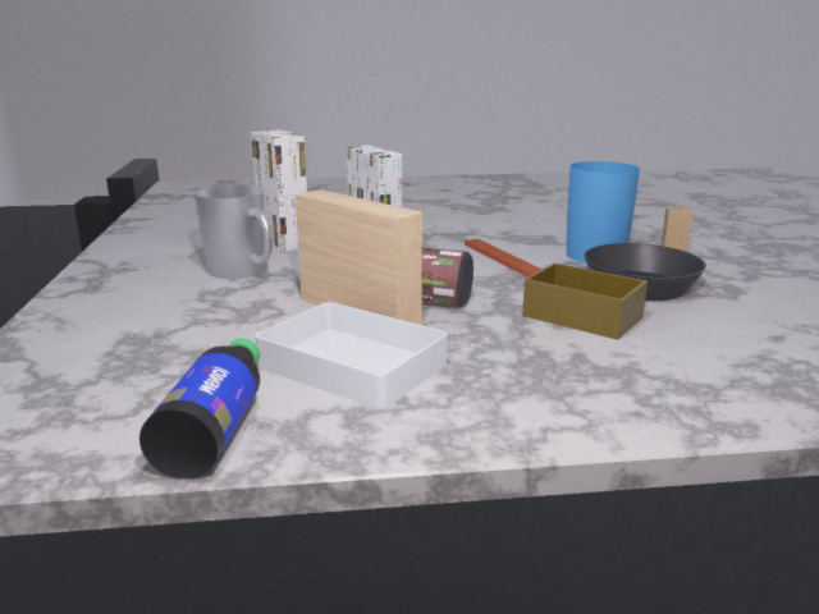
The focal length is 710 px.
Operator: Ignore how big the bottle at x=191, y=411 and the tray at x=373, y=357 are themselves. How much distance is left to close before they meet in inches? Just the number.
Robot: 0.7
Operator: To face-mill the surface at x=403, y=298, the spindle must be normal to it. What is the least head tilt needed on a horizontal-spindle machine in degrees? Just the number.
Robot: 0
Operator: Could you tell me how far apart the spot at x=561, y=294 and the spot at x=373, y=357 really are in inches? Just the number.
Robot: 8.8
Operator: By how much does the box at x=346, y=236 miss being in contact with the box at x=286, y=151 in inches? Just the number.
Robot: 7.2
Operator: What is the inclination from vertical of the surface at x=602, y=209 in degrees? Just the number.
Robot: 2
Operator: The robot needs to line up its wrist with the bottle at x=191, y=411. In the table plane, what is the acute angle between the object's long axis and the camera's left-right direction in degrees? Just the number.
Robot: 85
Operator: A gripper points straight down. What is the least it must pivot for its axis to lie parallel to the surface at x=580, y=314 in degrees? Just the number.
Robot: 0
